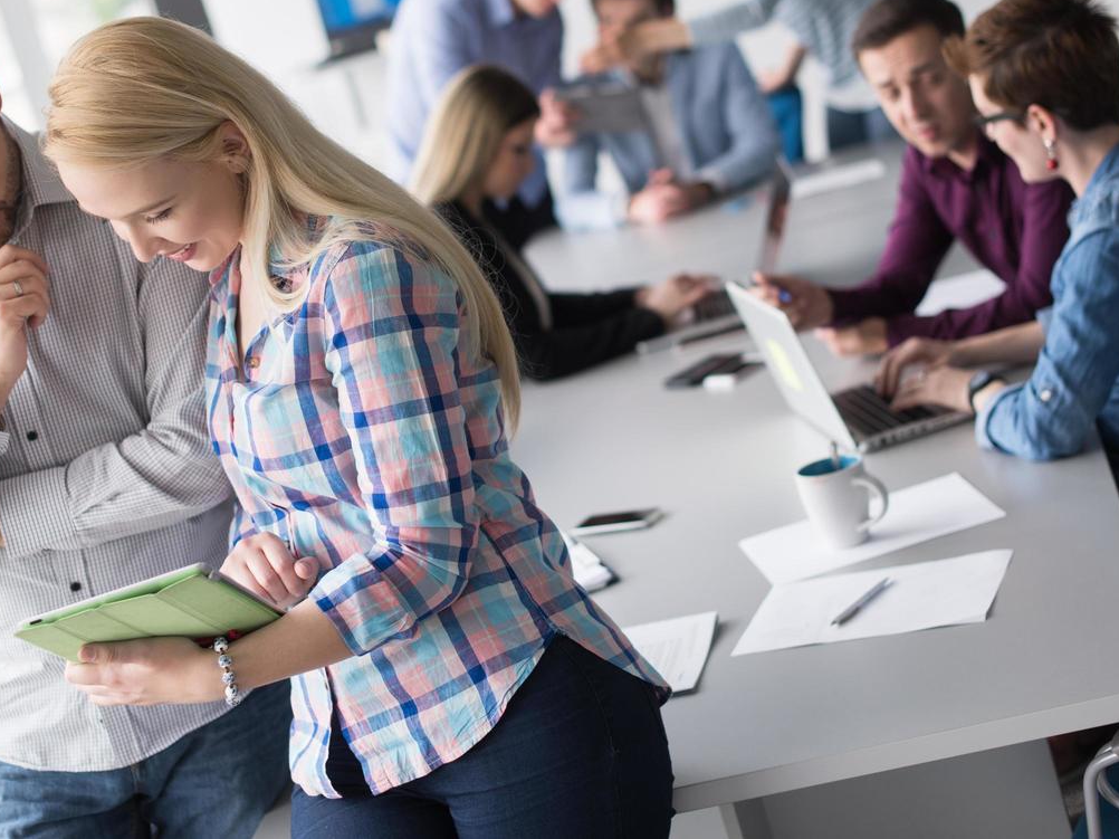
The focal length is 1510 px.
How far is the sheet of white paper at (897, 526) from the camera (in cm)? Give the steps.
Endpoints: (756, 565), (983, 494)
Physical size: about 31.7 cm
Size in the image = sqrt((983 - 756)^2 + (565 - 494)^2) = 238 px
Depth = focal length * physical size / size in the image = 1510 * 31.7 / 238 = 201.1 cm
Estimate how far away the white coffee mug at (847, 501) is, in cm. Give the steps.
Endpoints: (810, 462), (864, 541)
Physical size: about 12.4 cm
Size in the image = sqrt((864 - 810)^2 + (541 - 462)^2) = 96 px
Depth = focal length * physical size / size in the image = 1510 * 12.4 / 96 = 195.0 cm
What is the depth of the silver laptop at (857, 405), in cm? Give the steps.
Endpoints: (724, 288), (960, 424)
Physical size: about 42.9 cm
Size in the image = sqrt((960 - 724)^2 + (424 - 288)^2) = 272 px
Depth = focal length * physical size / size in the image = 1510 * 42.9 / 272 = 238.2 cm
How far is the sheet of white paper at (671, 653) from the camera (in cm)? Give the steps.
Endpoints: (624, 630), (716, 630)
Physical size: about 11.2 cm
Size in the image = 716 - 624 = 92 px
Depth = focal length * physical size / size in the image = 1510 * 11.2 / 92 = 183.8 cm
